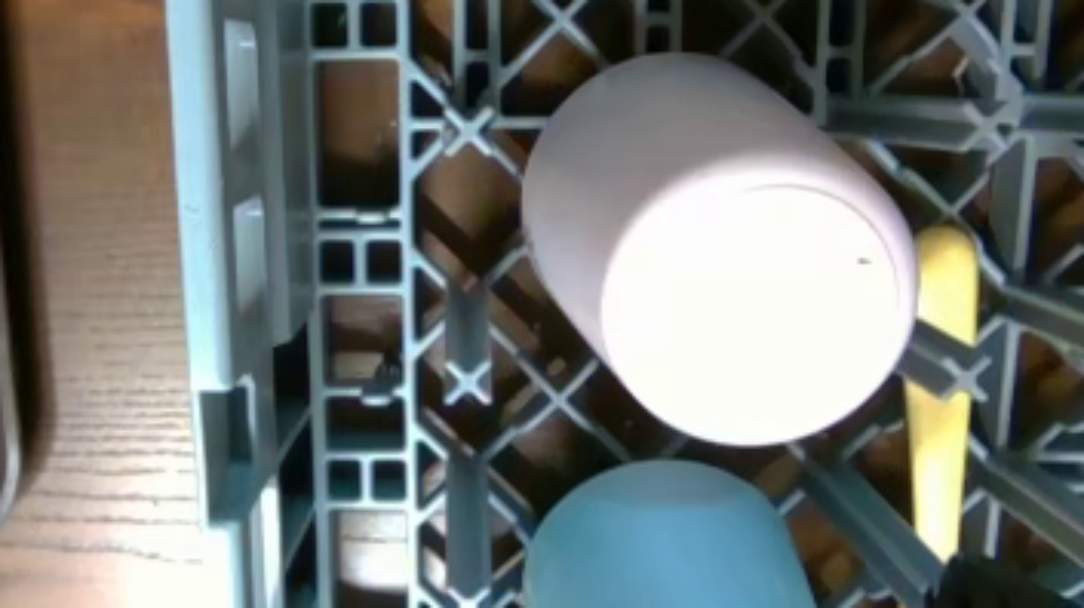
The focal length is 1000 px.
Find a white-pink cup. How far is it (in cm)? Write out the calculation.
Location: (720, 241)
Edges: (605, 361), (827, 140)
Size in the image = √((827 − 605)² + (361 − 140)²) = 313 px
Real size ≈ 5.6 cm
Depth = focal length × real size / size in the image = 1000 × 5.6 / 313 = 17.9 cm
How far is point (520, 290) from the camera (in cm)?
29.8
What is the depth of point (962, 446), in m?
0.27
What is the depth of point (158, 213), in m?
0.30
